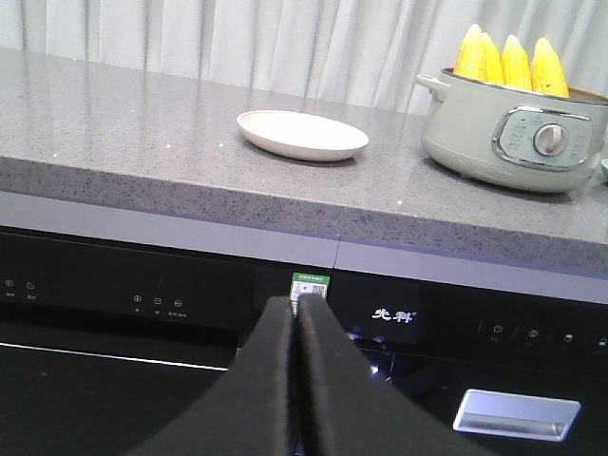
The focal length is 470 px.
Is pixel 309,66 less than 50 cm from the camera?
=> No.
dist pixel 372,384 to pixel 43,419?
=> Roughly 712 mm.
